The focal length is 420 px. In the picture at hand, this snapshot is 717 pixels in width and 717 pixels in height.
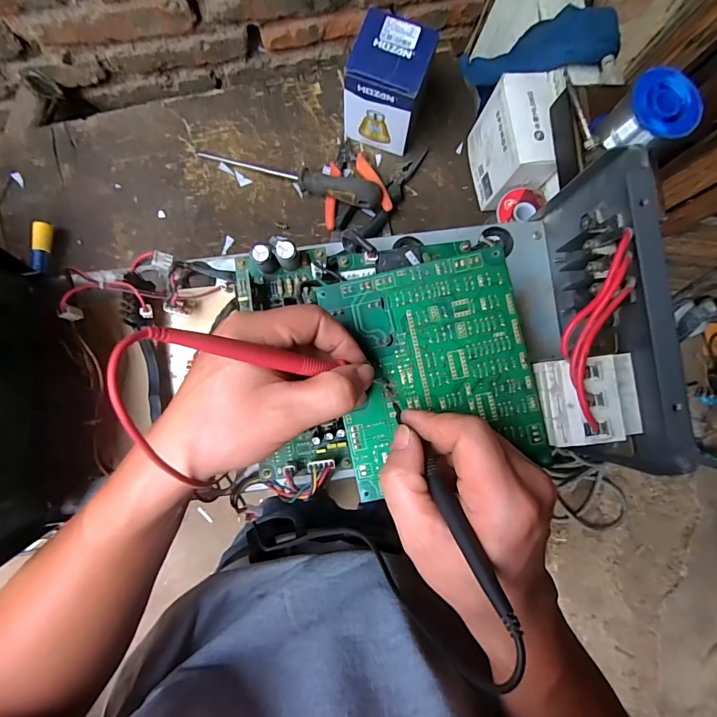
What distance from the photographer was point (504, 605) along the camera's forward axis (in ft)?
0.562

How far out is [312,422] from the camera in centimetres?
20.8

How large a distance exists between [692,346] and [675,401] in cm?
118.5

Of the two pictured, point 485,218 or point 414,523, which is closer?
point 414,523

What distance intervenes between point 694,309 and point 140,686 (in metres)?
1.398

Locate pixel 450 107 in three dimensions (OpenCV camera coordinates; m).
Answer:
(0.119, -0.325, 0.543)

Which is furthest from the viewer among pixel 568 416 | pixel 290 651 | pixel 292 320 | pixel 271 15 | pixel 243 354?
pixel 271 15

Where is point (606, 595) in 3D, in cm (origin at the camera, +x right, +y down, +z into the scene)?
(68.6, 65.7, 114.9)

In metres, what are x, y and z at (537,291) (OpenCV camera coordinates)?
(0.155, -0.057, 0.360)

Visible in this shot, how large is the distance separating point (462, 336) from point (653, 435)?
0.462 ft

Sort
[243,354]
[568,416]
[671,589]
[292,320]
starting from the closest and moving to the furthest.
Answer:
[243,354] → [292,320] → [568,416] → [671,589]

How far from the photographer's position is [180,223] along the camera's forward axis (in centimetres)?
52.0

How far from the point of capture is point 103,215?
20.02 inches

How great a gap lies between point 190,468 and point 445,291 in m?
0.182

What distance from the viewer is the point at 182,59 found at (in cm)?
64.6

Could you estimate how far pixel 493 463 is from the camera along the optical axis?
0.196 metres

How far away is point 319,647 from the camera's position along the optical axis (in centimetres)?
28.2

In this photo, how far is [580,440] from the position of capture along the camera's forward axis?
0.848ft

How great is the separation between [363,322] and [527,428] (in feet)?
0.411

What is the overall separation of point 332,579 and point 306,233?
1.284ft

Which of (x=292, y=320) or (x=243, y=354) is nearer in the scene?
(x=243, y=354)

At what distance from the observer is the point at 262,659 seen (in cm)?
28.5

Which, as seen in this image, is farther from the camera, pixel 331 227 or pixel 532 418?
pixel 331 227
